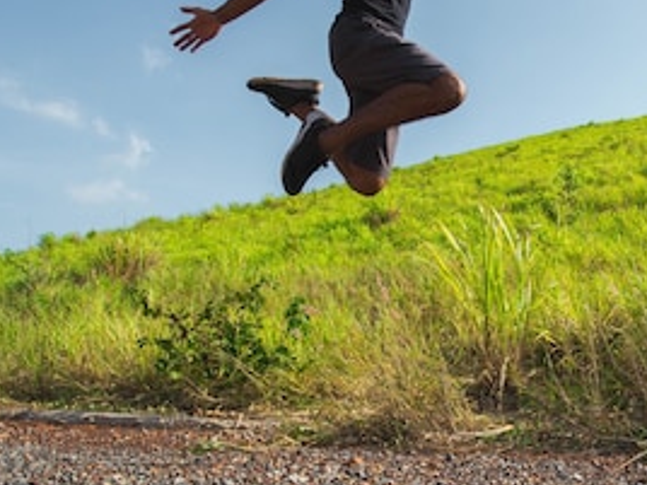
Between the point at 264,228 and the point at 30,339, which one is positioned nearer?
the point at 30,339

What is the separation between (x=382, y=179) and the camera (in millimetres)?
4437

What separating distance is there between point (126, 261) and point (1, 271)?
3880 mm

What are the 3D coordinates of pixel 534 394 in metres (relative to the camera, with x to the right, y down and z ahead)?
(1.24, 0.90, 5.35)

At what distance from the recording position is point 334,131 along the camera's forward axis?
175 inches

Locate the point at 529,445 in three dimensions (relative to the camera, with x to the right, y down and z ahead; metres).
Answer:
(1.06, 1.05, 4.68)

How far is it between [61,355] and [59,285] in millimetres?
6482

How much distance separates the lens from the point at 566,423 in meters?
4.89

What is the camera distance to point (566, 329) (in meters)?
6.05

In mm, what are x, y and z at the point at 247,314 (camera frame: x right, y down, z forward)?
(-606, 595, 7739)

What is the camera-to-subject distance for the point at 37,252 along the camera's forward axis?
64.4ft

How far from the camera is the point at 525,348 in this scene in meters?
6.26

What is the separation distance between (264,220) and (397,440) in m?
15.2

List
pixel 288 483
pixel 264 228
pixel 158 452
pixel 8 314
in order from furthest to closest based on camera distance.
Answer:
pixel 264 228 > pixel 8 314 > pixel 158 452 > pixel 288 483

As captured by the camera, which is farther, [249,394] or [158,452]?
[249,394]

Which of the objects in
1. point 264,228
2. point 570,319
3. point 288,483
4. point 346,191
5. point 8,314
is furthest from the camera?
point 346,191

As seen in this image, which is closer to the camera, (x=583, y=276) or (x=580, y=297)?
(x=580, y=297)

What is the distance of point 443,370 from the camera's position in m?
5.36

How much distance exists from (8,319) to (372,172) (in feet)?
24.2

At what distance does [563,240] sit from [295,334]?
15.3 feet

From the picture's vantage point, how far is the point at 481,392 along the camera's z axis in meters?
6.04

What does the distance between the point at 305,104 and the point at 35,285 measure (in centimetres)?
1076

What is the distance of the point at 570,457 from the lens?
14.1 ft
